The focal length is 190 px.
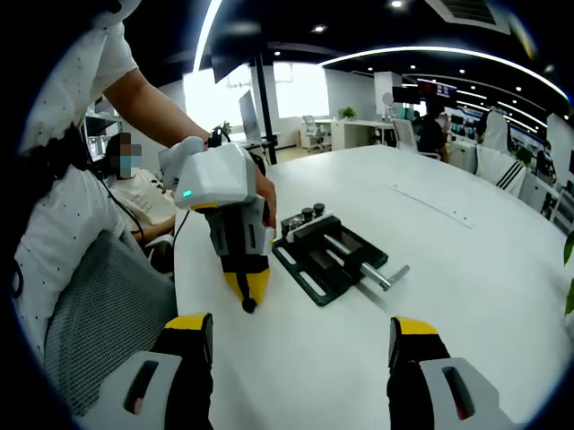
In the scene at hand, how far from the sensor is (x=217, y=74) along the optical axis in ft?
2.539

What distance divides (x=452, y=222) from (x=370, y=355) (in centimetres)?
36.7

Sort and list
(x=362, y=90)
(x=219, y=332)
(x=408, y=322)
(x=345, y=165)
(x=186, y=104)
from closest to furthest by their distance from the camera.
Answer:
(x=408, y=322) < (x=219, y=332) < (x=345, y=165) < (x=186, y=104) < (x=362, y=90)

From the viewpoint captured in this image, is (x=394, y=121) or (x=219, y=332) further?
(x=394, y=121)

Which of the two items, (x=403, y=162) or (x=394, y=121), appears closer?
(x=403, y=162)

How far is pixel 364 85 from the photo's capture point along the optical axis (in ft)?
14.185

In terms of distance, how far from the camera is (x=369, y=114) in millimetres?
4825

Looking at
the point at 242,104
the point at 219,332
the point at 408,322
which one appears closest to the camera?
the point at 408,322

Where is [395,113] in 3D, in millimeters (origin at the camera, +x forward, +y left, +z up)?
(3101, -2110, 2403)

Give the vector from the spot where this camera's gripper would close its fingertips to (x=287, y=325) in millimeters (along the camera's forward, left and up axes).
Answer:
(85, 13, -59)

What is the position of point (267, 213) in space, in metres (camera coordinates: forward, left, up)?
(0.232, 0.034, 0.016)

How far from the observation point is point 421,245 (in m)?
0.294

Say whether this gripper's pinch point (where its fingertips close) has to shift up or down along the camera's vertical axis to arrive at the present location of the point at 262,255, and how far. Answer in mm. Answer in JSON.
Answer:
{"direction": "up", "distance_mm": 28}

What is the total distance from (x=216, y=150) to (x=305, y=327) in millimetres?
219

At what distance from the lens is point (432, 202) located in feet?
1.363

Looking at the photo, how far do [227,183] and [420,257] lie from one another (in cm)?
30.8

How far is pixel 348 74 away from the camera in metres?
4.014

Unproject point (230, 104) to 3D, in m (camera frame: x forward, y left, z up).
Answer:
(3.462, 1.462, 2.758)

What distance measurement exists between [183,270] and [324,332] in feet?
0.878

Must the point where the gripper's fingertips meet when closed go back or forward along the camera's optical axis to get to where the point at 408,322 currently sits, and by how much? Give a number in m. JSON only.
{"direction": "back", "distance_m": 0.035}

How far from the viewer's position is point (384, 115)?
3.857 metres

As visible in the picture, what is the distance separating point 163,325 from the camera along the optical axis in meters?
0.211

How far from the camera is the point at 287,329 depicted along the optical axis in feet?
0.676

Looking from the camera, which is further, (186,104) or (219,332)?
(186,104)

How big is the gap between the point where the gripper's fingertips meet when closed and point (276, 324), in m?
0.108

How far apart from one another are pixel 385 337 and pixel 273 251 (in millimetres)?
221

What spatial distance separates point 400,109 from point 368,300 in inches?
152.51
